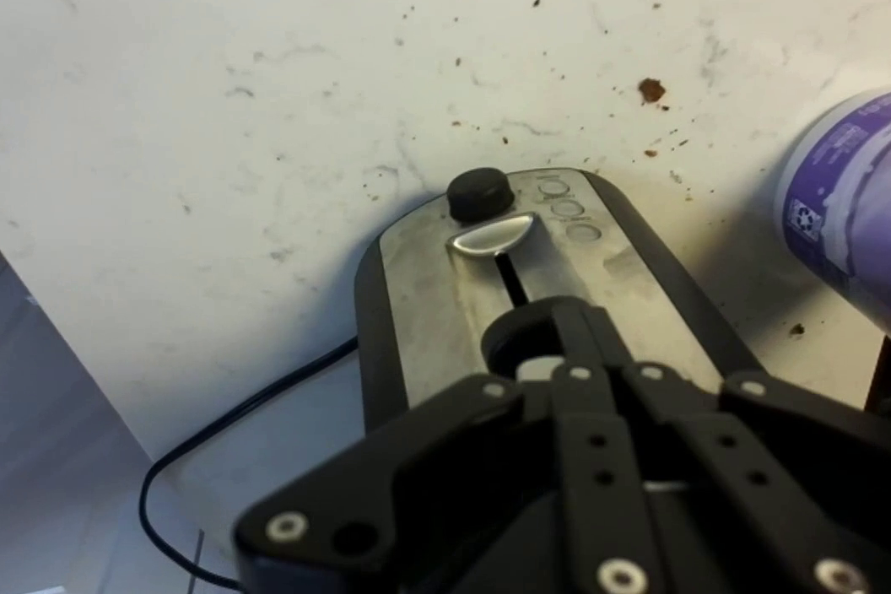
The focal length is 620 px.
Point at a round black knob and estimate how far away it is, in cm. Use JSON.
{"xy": [478, 190], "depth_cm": 26.0}
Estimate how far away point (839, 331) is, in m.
0.42
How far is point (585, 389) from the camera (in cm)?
12.1
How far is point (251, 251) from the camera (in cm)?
30.6
